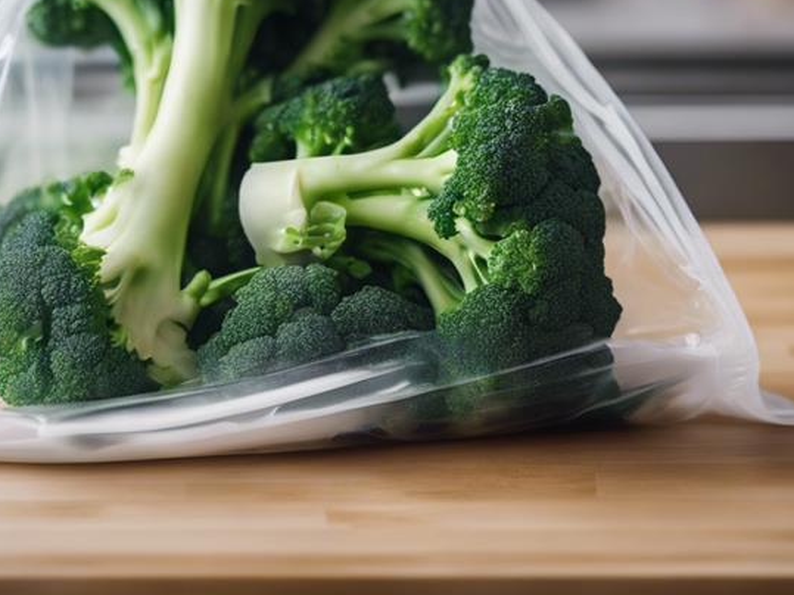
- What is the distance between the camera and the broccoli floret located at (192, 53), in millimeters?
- 802 millimeters
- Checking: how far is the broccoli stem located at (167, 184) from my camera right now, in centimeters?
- 77.3 centimeters
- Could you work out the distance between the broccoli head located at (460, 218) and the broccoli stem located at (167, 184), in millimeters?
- 91 millimeters
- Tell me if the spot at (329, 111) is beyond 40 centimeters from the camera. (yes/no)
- yes
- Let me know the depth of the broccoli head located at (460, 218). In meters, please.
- 0.744 meters
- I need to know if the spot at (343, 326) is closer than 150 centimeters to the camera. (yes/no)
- yes
